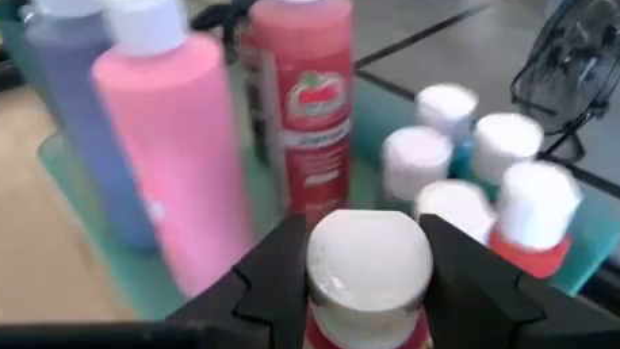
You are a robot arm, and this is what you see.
1. What's the camera's distance to the spot at pixel 111,291, in inches? Digits only.
10.0
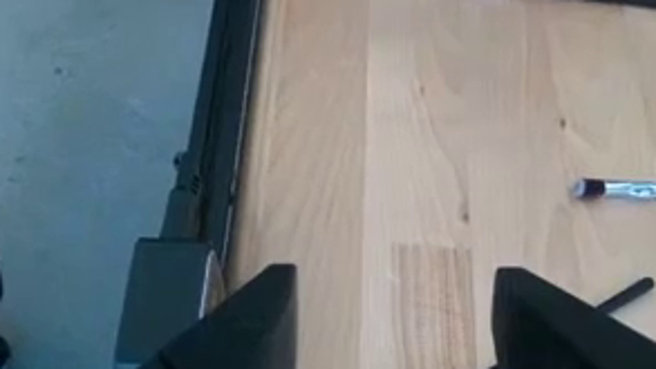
2. What's the camera's distance to the spot at pixel 567,16, in inches? Digits only.
15.2
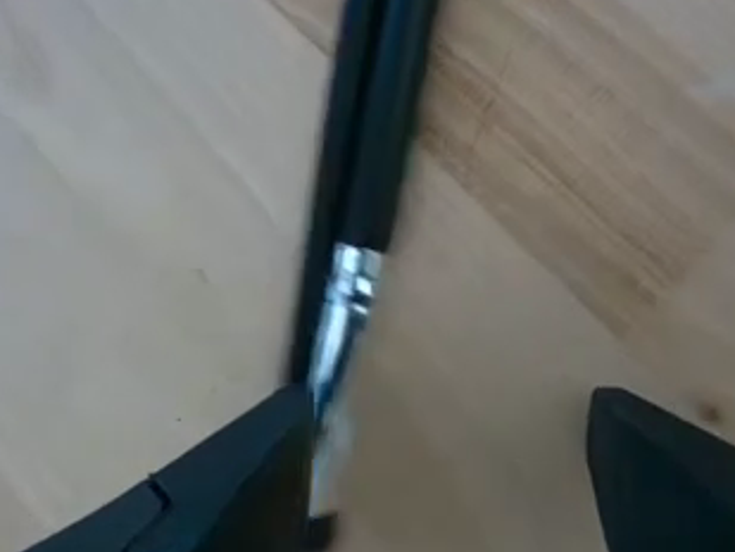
3. What's the camera's distance to the spot at pixel 531,122, in inches? Digits only.
4.2
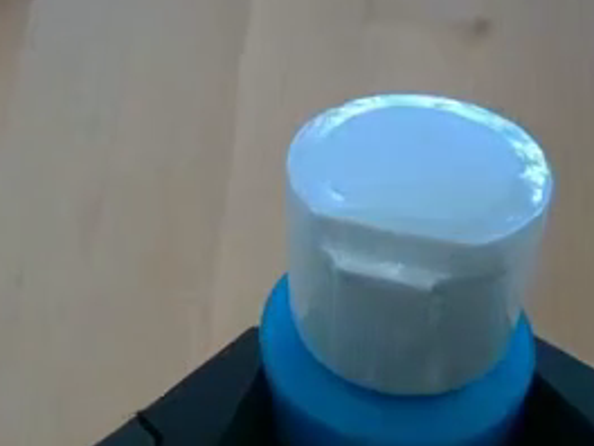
4. What's the camera's distance to the spot at pixel 331,264, in inches? Digits only.
2.7
